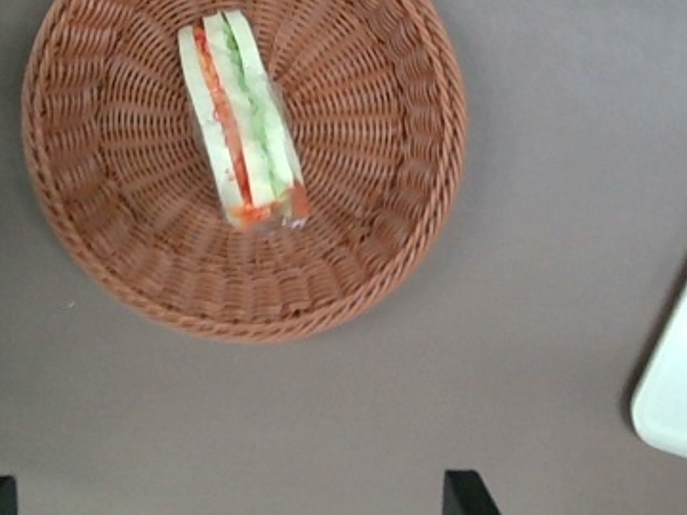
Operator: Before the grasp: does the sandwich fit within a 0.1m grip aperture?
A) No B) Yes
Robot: B) Yes
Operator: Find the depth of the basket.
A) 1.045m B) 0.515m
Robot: B) 0.515m
